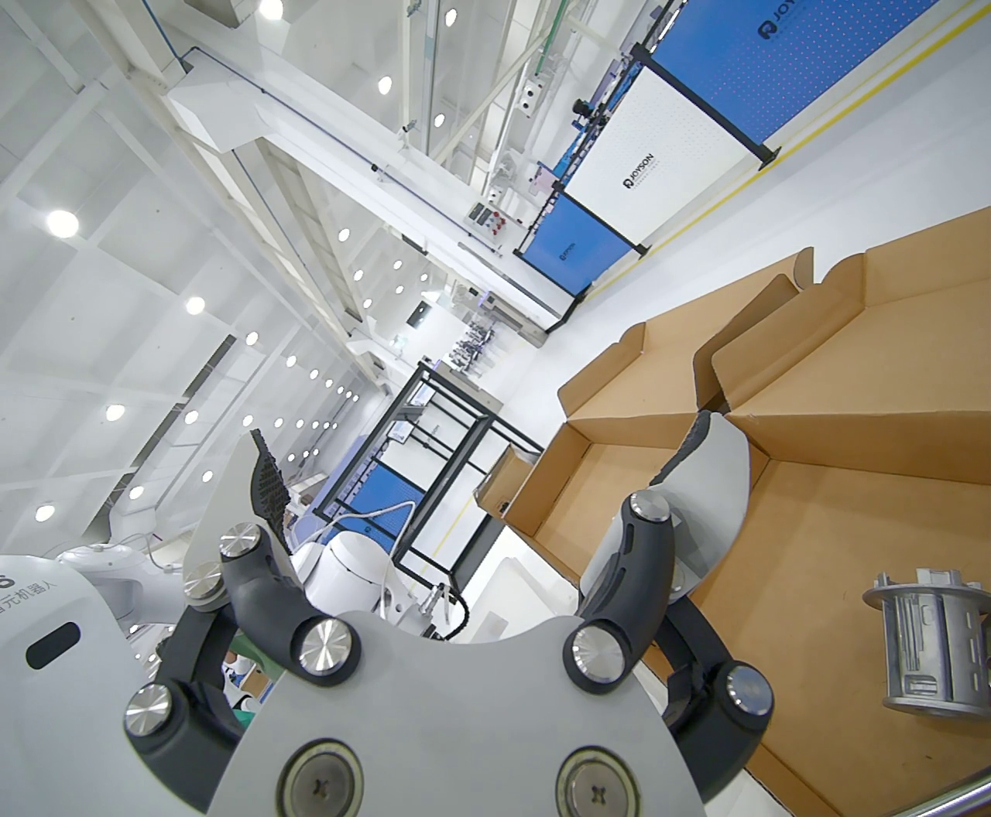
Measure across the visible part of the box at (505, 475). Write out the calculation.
Actual span ~ 29.2 cm
Edges: (484, 509), (521, 451)
Apparent span = sqrt((521 - 484)**2 + (509 - 451)**2) = 69 px
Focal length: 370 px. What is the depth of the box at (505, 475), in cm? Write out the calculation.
Distance = focal length * actual span / apparent span = 370 * 29.2 / 69 = 156.6 cm
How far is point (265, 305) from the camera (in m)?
4.328
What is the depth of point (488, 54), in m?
4.091
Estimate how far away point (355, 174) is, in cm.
286.3
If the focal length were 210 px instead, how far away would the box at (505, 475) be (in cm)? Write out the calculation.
Distance = focal length * actual span / apparent span = 210 * 29.2 / 69 = 88.9 cm
